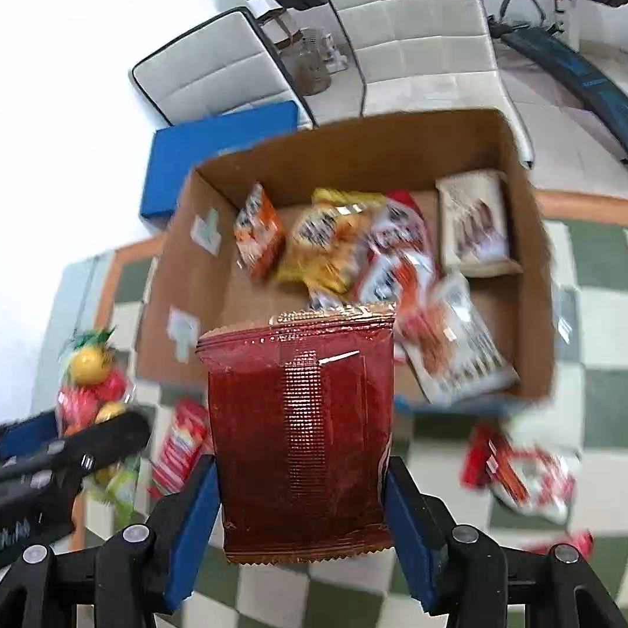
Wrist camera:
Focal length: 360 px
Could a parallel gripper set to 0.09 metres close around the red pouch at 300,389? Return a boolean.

true

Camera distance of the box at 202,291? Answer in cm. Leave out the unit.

34.8

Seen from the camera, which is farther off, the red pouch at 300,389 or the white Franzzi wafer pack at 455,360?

white Franzzi wafer pack

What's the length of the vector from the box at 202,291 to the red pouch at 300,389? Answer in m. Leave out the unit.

0.274

